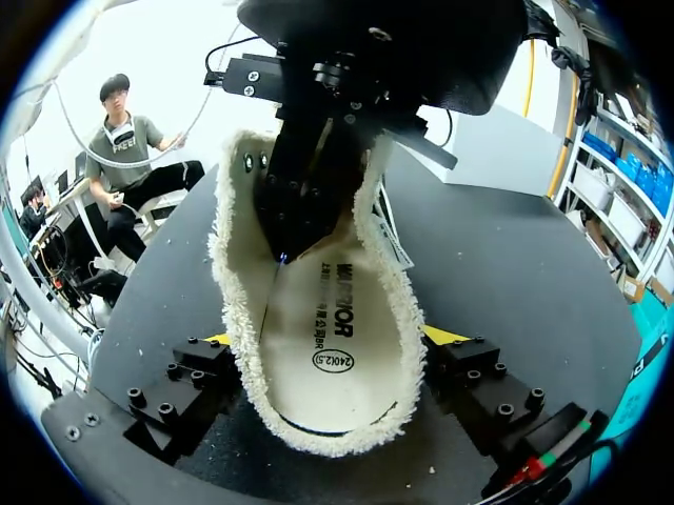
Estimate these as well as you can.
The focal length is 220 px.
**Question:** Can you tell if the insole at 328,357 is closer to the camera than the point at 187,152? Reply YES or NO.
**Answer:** YES.

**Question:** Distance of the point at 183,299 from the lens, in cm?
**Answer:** I'd estimate 13.2cm.

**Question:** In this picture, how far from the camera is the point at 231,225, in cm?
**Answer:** I'd say 8.6cm.

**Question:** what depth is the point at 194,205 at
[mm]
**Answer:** Depth: 232mm.

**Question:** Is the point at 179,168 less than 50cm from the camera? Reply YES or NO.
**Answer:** NO.

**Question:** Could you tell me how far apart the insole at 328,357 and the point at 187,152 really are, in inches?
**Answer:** I get 69.6in.

